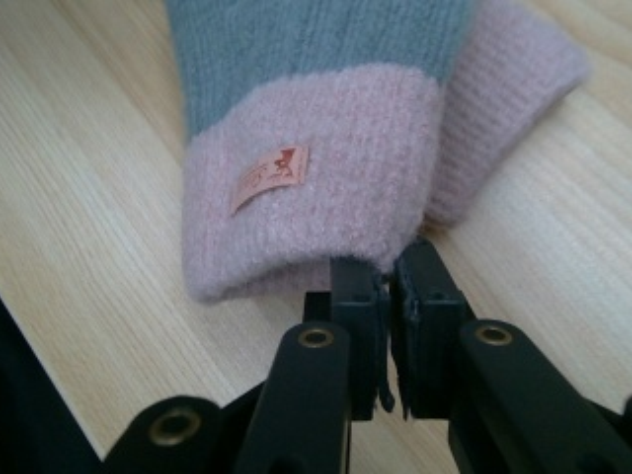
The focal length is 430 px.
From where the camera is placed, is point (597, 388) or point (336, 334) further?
point (597, 388)

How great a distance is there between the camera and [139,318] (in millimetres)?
155

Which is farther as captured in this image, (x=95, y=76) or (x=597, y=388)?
(x=95, y=76)

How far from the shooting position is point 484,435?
63mm

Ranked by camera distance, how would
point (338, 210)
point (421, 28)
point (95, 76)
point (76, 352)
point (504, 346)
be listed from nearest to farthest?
point (504, 346), point (338, 210), point (421, 28), point (76, 352), point (95, 76)

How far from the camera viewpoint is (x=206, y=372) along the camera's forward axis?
148 millimetres

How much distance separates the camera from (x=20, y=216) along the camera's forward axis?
0.170m

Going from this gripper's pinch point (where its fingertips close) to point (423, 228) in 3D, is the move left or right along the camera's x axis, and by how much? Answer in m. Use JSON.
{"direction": "right", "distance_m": 0.022}

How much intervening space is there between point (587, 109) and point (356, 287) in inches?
4.90

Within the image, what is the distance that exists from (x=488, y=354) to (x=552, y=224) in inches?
3.88

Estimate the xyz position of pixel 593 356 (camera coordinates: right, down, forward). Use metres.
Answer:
(0.089, 0.038, 0.132)

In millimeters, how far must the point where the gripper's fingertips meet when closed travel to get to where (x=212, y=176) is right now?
55

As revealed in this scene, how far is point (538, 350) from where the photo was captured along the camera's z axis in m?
0.063

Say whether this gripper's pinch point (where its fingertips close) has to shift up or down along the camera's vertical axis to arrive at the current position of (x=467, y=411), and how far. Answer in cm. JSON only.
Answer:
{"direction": "down", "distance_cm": 2.2}

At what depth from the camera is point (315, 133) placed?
0.346 ft

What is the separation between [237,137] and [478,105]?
0.080m

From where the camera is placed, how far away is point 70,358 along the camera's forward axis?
156mm

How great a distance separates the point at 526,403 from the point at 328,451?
26 millimetres

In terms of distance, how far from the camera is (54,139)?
0.574 feet

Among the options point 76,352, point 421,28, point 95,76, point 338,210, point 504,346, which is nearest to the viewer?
point 504,346

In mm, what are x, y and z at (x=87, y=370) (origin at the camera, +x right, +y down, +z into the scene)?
(-79, 47, 154)

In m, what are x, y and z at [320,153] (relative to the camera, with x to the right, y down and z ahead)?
(0.001, -0.020, 0.102)

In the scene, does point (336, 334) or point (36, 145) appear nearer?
point (336, 334)

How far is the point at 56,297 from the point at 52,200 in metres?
0.037

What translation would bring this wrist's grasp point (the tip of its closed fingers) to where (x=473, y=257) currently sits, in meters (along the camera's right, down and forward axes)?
(0.038, 0.001, 0.031)

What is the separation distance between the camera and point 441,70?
120 millimetres
